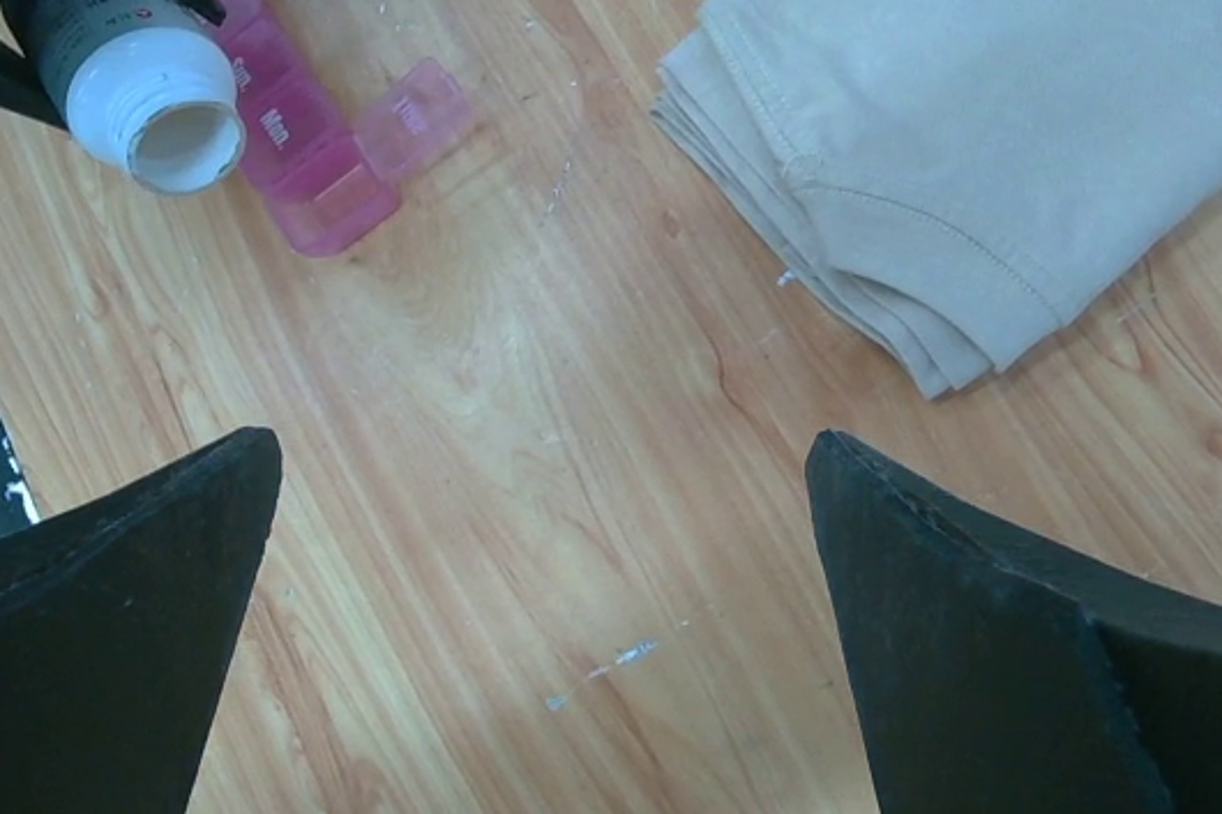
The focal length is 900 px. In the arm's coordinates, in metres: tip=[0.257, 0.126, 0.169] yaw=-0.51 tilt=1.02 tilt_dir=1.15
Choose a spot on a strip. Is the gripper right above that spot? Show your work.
Strip: at (287, 137)
Going straight down, the gripper lands at: (630, 464)
Error right in the picture ≈ -0.119 m
Error up in the picture ≈ 0.114 m
Picture right, in the arm's axes = (cos(yaw), sin(yaw)) = (cos(-0.51), sin(-0.51)) = (0.873, -0.488)
Picture up, in the arm's axes = (-sin(yaw), cos(yaw)) = (0.488, 0.873)
Move = error right · picture right + error up · picture up = -0.119 · (0.873, -0.488) + 0.114 · (0.488, 0.873) = (-0.048, 0.158) m
New position = tip + move = (0.257, 0.126) + (-0.048, 0.158) = (0.209, 0.284) m
Length of the move = √((-0.048)² + 0.158²) = 0.165 m
Lined up (within 0.02 m)? 0.165 ≥ 0.02, so no
